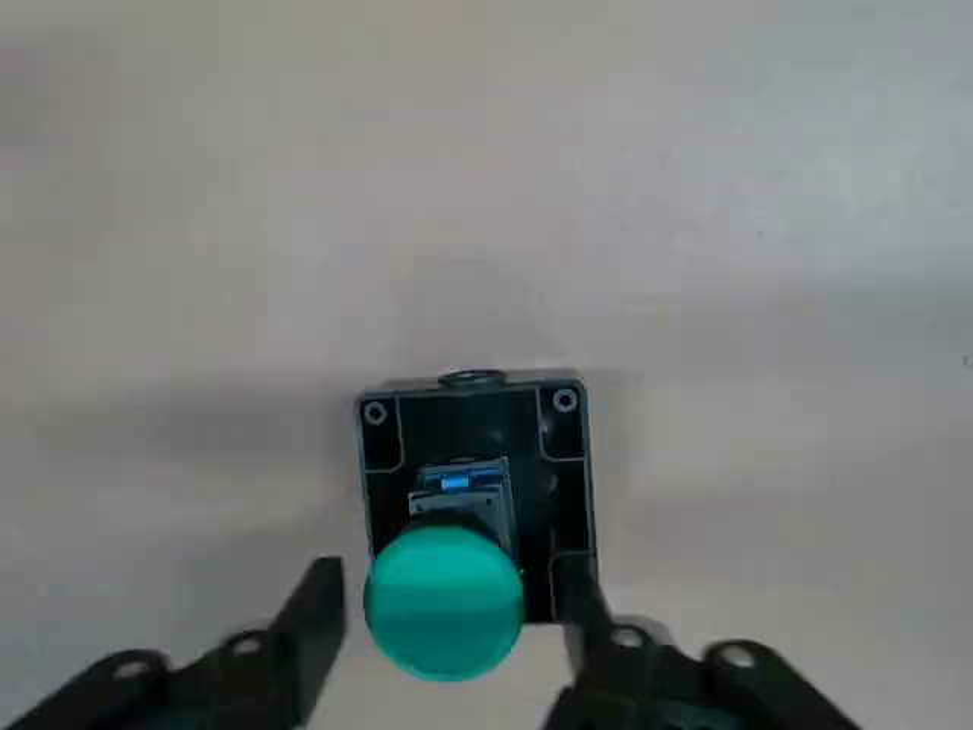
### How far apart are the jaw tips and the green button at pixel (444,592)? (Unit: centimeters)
~2.3 cm

